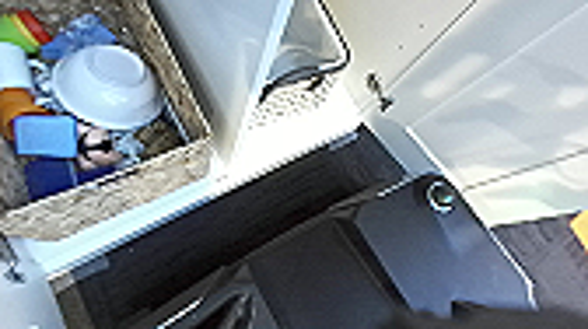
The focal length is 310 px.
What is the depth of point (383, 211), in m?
0.557
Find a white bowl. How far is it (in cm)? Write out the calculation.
Pixel: (110, 82)
Edge pixels: (80, 117), (139, 58)
Size in pixels = sqrt((139 - 80)**2 + (117 - 58)**2) = 83 px
Physical size ~ 14.7 cm
Distance = focal length * physical size / size in pixels = 310 * 14.7 / 83 = 54.9 cm
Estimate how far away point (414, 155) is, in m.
0.788
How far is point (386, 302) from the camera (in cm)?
51.8
